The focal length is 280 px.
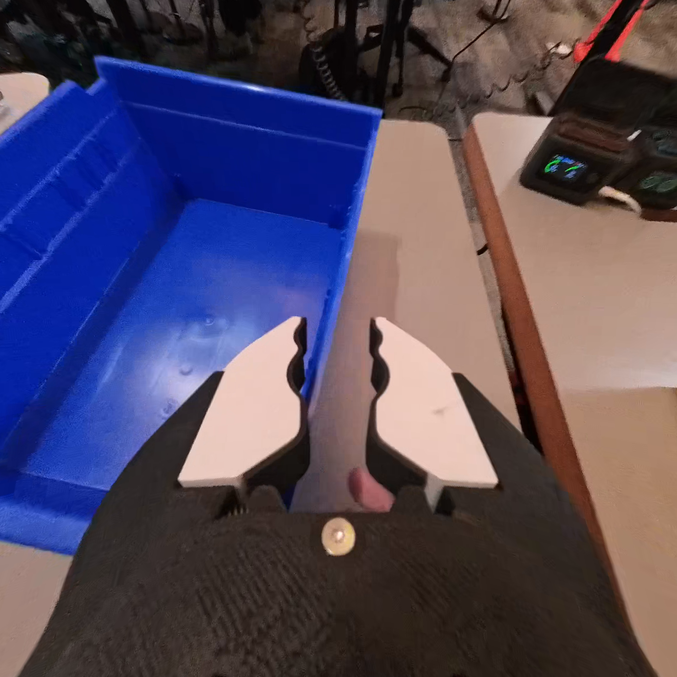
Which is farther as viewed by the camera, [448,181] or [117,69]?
[448,181]

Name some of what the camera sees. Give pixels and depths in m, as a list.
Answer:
- empty blue bin [219,293]: 0.246 m

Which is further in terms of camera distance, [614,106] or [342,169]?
[614,106]

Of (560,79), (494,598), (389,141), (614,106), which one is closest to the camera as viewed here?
(494,598)

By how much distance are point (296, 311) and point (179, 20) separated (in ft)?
8.719

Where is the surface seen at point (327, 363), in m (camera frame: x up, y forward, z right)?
(-0.020, 0.228, -0.009)

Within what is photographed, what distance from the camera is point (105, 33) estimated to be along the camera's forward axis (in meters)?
1.526

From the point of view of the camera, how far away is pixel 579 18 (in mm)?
2377

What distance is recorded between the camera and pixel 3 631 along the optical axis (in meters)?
0.151

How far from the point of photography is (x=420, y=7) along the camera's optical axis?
2.246m

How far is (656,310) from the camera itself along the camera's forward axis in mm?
253

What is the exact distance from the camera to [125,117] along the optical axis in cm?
22.9

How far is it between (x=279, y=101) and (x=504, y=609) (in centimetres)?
27.6

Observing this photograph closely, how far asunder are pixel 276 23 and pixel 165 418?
2.911 meters

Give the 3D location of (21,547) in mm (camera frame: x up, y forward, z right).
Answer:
(-122, 166, -186)

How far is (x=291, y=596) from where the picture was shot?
0.043 m

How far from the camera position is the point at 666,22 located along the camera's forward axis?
2457 millimetres

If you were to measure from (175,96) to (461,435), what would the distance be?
296 mm
